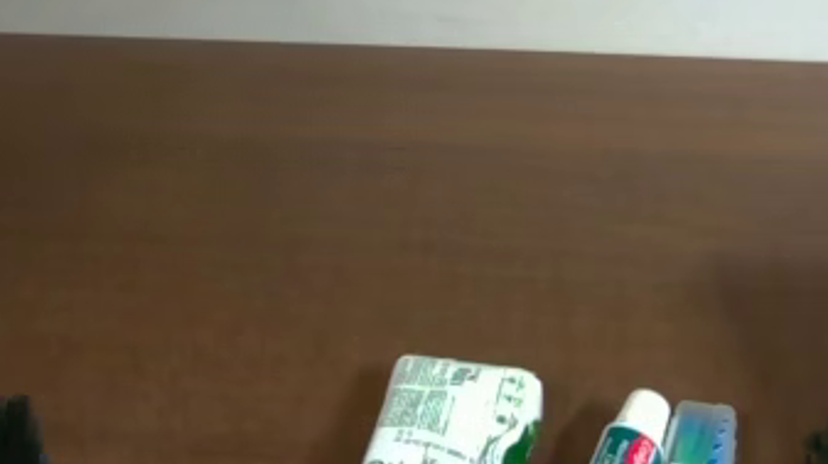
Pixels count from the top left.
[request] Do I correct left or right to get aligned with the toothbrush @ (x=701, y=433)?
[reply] right
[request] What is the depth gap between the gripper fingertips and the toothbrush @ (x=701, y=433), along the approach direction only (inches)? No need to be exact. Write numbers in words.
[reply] six inches
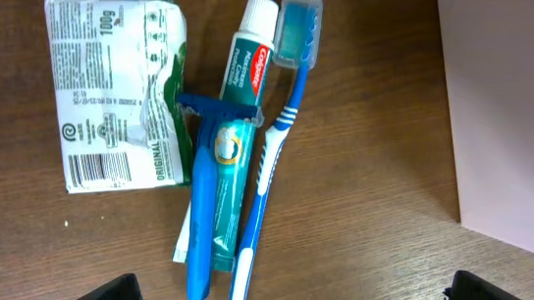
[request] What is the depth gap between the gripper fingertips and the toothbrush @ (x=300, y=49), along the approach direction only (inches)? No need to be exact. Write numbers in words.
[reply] four inches
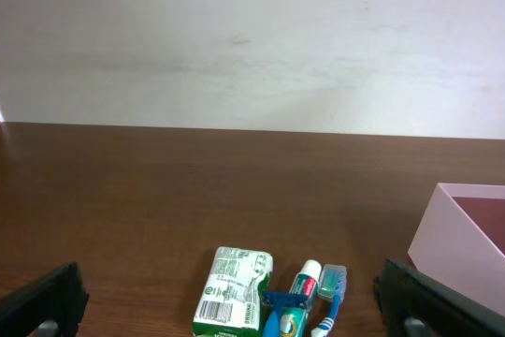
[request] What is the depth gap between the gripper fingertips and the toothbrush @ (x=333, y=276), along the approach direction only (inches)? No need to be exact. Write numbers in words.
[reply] six inches
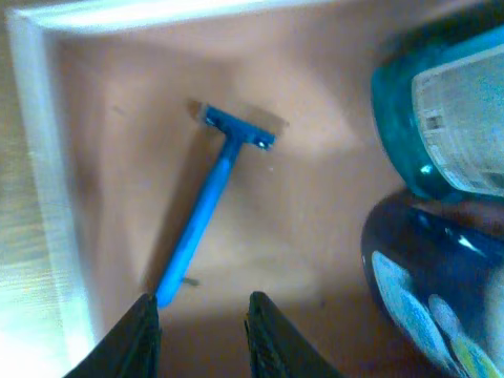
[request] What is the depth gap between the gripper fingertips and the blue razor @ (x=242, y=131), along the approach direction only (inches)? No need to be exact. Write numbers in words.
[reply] five inches
